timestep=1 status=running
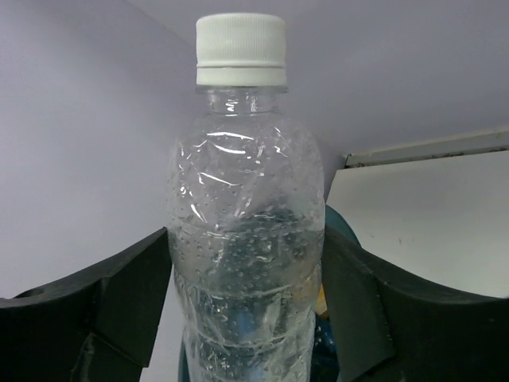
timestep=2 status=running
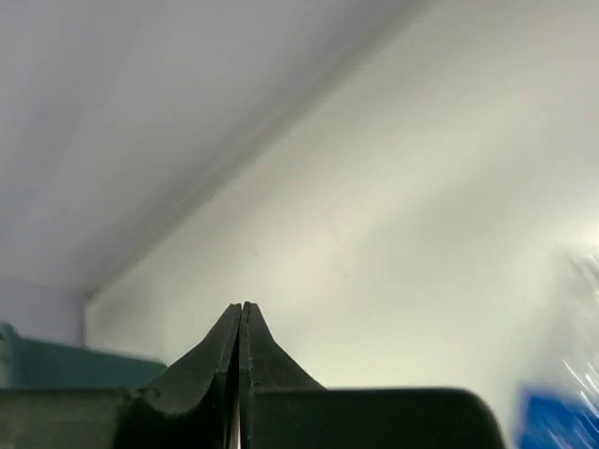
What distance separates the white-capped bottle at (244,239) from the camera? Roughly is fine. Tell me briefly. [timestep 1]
That's 0.11 m.
